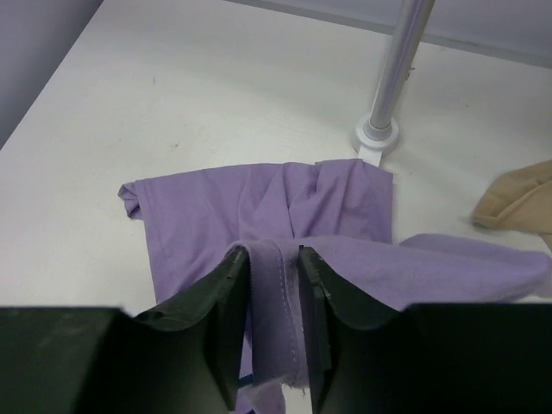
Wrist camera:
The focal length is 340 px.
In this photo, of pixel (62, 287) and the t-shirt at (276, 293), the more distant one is pixel (62, 287).
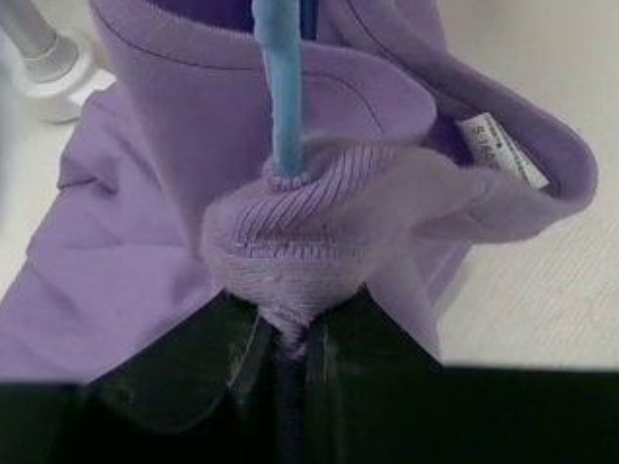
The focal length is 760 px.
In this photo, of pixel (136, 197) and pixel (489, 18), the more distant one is pixel (489, 18).
